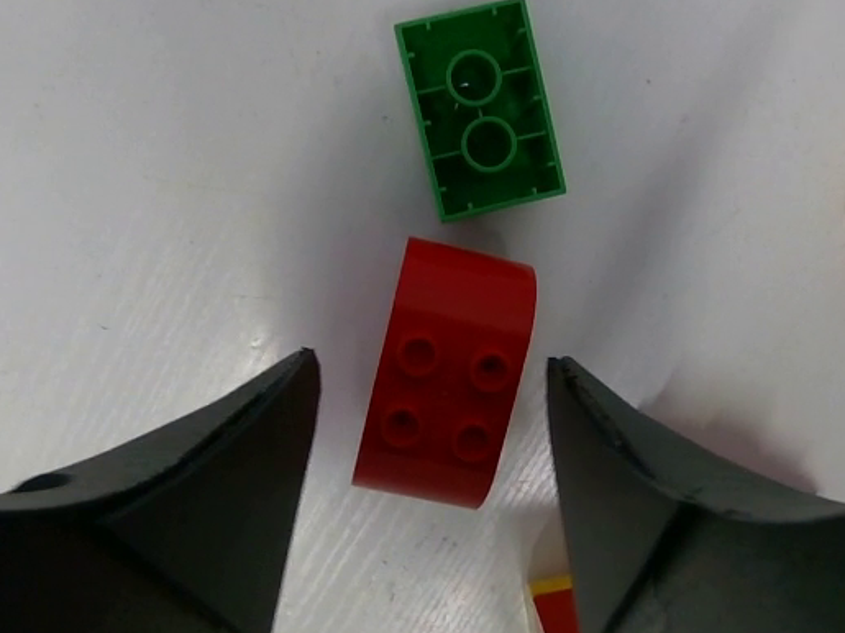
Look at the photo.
From the end effector fingertips to the green brick near column 470, row 61 it is seven centimetres.
The red lego near column 463, row 307 sits two centimetres from the gripper's fingertips.
